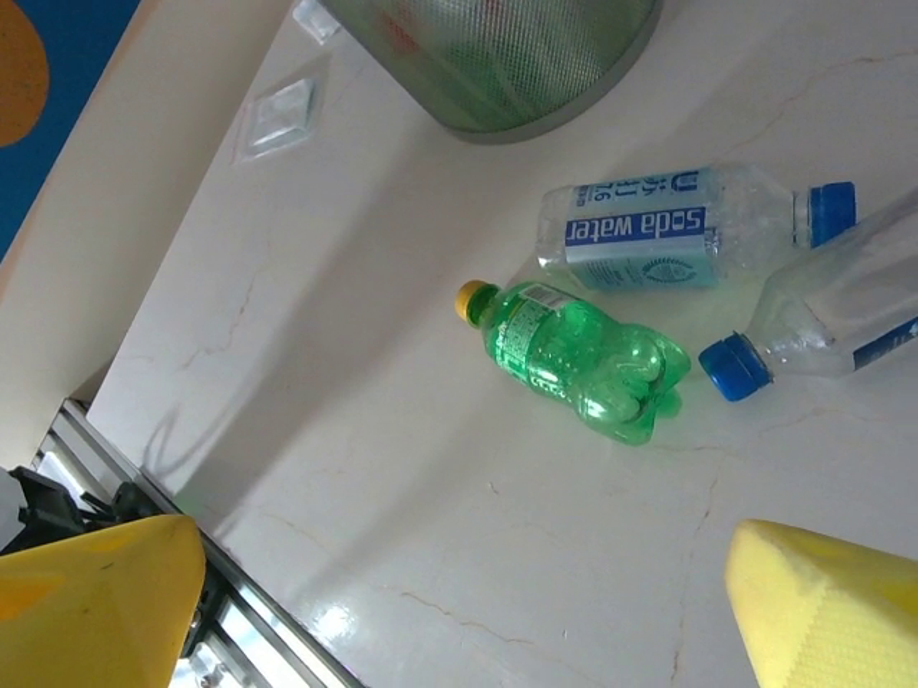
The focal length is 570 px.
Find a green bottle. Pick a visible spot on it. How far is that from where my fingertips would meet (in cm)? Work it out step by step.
Where the fingertips would meet: at (464, 545), depth ≈ 9.4 cm
Green bottle: at (581, 354), depth ≈ 29.9 cm
Forward = object depth - fingertip depth = 29.9 - 9.4 = 20.5 cm
Right of the fingertips ≈ 6.5 cm
Down from the fingertips ≈ -2.8 cm
Straight-line distance = √(forward² + right² + down²) = √(20.5² + 6.5² + (-2.8)²) = 21.7 cm
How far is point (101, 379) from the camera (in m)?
0.732
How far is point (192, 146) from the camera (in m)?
0.735
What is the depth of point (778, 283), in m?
0.271
